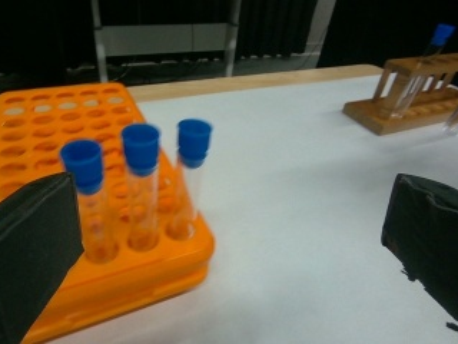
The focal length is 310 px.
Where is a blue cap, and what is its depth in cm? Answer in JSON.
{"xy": [80, 152], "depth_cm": 12.5}
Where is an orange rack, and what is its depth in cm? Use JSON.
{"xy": [45, 118], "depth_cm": 27.4}
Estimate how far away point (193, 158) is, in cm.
14.6
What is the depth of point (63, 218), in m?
0.076
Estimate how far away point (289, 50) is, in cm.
260.8
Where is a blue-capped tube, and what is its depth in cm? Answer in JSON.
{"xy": [193, 128], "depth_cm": 14.2}
